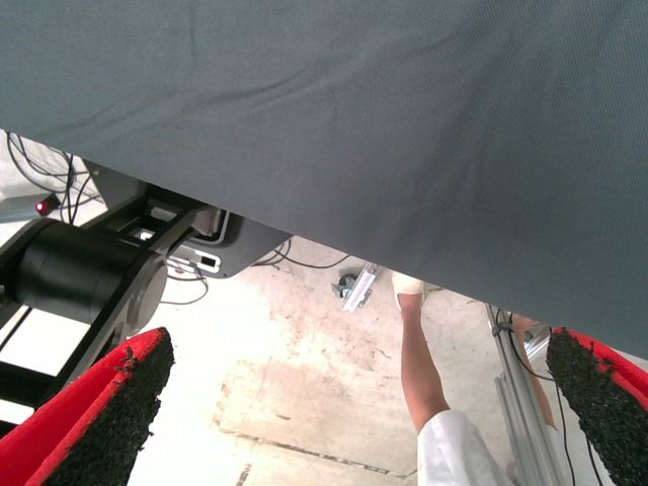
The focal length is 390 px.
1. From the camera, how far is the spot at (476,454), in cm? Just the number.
79.1
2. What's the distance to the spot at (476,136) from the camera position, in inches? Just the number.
8.0
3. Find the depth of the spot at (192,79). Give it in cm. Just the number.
20.0
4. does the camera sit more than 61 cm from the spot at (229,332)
yes
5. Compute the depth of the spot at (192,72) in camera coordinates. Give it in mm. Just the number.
197
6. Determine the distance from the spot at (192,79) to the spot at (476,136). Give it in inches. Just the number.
5.9
